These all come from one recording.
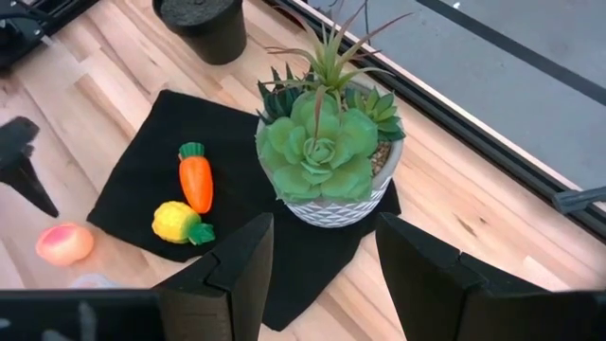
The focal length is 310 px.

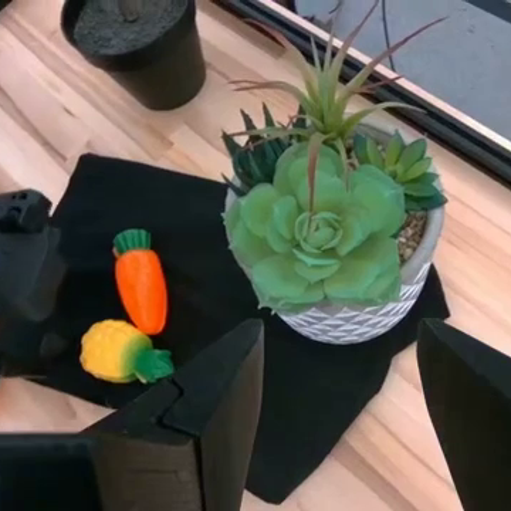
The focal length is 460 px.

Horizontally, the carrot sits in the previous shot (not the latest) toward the left.
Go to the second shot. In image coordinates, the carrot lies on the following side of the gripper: left.
